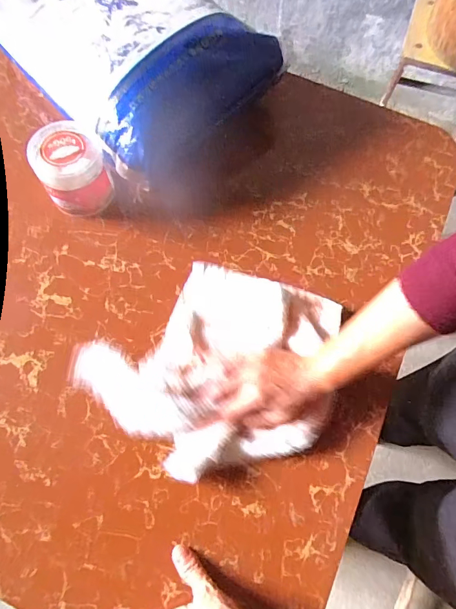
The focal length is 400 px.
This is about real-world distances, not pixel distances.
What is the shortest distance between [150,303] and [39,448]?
20.7 centimetres

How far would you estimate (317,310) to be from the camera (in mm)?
504

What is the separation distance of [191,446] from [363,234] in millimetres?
363

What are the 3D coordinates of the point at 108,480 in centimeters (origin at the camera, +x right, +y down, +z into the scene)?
(-13.1, 19.3, 43.7)

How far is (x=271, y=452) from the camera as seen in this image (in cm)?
43.7

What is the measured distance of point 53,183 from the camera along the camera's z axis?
48.5cm

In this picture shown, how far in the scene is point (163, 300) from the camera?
1.673ft

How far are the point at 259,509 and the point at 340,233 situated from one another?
36.4 cm

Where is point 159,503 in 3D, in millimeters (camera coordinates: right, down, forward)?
(-74, 215, 429)

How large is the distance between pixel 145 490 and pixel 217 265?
283 millimetres

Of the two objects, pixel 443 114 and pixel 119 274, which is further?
pixel 443 114

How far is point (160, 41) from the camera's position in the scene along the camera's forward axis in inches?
19.35

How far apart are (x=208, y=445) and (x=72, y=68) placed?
501mm

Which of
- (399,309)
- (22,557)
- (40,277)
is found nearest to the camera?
(399,309)

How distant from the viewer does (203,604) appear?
14.45 inches

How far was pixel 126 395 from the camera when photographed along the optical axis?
45.1cm

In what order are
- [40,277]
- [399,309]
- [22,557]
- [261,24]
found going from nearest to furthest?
[399,309] → [22,557] → [40,277] → [261,24]

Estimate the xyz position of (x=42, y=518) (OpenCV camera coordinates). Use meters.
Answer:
(-0.197, 0.227, 0.423)

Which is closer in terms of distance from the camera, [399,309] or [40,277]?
[399,309]

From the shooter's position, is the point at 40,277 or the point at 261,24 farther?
the point at 261,24

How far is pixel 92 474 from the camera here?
17.25 inches

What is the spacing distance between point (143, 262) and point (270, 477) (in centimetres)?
30.8

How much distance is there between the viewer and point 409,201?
57.7 cm
